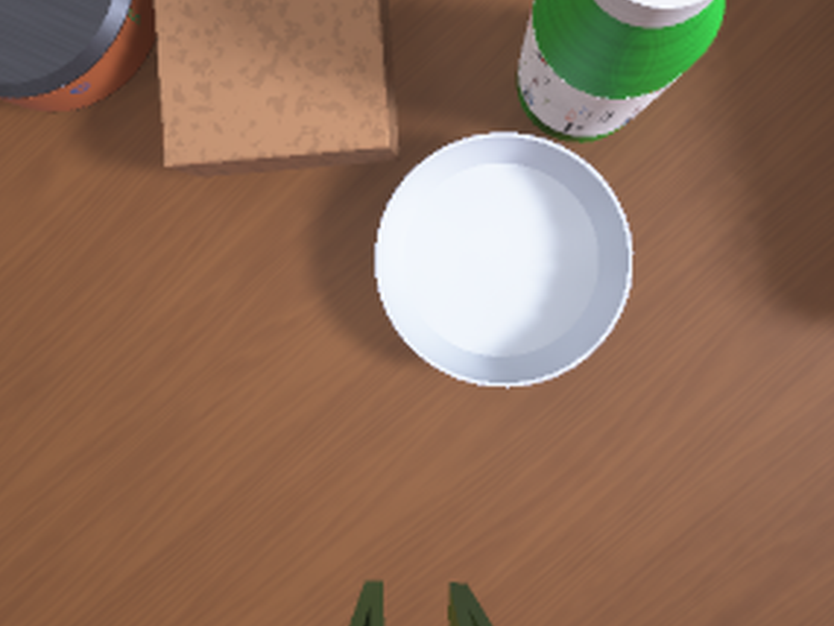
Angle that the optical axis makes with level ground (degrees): 84°
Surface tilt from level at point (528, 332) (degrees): 1°
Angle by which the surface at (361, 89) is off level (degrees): 0°
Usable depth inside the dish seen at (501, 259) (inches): 0.8 inches
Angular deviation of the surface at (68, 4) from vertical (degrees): 90°
